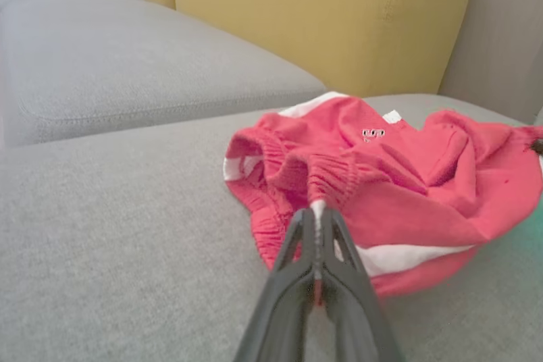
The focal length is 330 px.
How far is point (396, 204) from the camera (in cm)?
14.2
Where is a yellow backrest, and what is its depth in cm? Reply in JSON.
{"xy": [348, 3], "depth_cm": 68.4}
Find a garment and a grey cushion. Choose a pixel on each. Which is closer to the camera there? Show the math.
Garment: pixel (471, 158), depth ≈ 26.1 cm
Grey cushion: pixel (75, 269), depth ≈ 17.5 cm
Depths: 17.5 < 26.1
Closer to the camera: grey cushion
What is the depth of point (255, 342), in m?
0.061
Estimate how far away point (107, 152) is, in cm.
28.6
